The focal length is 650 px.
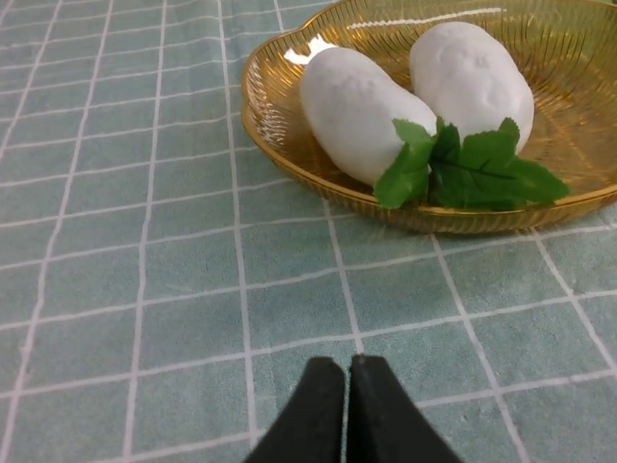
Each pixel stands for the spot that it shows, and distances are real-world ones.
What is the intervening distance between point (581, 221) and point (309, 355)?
0.498 ft

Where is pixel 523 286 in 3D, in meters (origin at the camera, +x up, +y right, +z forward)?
(-0.025, 0.096, 0.289)

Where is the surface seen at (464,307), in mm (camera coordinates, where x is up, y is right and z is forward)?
(-33, 68, 284)

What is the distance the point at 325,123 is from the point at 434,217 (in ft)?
0.269

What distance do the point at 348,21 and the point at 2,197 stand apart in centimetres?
24.0

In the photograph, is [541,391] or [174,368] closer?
[541,391]

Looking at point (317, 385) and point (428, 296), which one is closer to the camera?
point (317, 385)

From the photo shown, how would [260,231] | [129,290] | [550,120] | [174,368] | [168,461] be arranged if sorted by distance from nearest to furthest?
1. [168,461]
2. [174,368]
3. [129,290]
4. [260,231]
5. [550,120]

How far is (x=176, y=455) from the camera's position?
0.802ft

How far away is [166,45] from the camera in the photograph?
517mm

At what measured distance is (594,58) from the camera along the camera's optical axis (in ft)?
1.352

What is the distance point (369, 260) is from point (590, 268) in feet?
0.331

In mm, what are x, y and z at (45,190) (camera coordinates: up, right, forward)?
(23, -150, 382)

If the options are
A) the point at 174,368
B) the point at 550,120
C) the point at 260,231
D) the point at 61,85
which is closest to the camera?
the point at 174,368

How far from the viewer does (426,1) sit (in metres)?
0.443

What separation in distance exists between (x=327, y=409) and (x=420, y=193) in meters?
0.196

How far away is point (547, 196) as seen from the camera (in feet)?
0.879

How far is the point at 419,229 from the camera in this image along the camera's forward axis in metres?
0.305

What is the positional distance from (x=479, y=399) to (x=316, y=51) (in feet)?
0.871

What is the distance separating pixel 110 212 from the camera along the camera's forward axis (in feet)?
1.183

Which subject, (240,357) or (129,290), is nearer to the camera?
(240,357)

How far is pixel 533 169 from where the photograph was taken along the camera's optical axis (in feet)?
0.892

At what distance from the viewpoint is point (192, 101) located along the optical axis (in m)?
0.446
